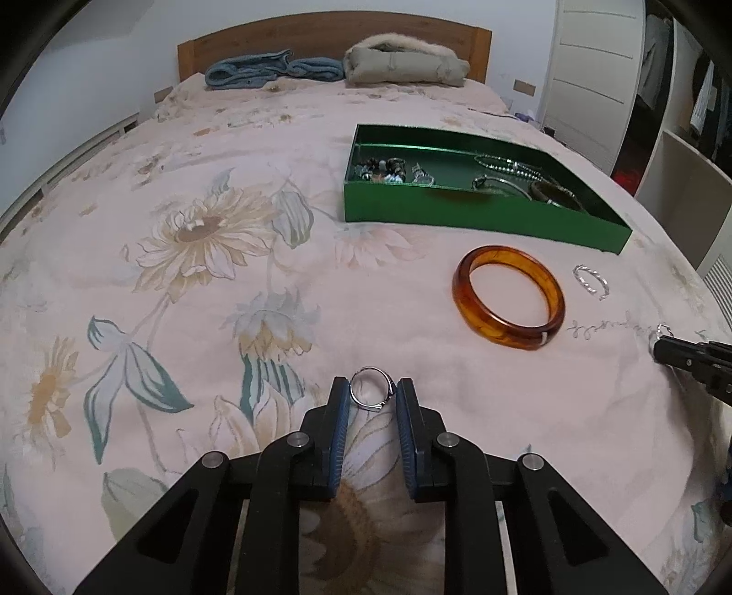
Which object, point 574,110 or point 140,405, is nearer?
point 140,405

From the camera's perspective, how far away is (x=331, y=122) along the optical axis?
0.42 metres

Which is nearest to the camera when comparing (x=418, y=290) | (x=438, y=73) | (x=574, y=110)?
(x=418, y=290)

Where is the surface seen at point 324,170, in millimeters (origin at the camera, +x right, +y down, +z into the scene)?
(-50, -145, 262)

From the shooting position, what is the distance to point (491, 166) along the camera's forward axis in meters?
0.32

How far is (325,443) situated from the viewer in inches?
3.03

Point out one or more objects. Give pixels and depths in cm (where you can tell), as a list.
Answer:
- beige coat (407,64)
- green tray (481,215): 20.2 cm
- small silver ring (372,392)
- amber bangle (508,295)

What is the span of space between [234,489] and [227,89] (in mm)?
1503

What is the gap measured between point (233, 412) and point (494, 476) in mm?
104

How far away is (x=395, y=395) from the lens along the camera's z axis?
0.394 ft

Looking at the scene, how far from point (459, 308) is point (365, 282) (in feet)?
0.18

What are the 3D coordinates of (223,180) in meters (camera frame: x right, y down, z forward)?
(-0.162, -0.142, 0.252)

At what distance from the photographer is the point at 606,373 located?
129mm

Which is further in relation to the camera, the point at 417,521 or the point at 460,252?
the point at 460,252

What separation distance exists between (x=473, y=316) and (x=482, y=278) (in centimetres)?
3.7

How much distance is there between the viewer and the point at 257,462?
7.0 centimetres

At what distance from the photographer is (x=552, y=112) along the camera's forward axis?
1.20 meters

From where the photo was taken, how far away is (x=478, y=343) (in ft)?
0.46
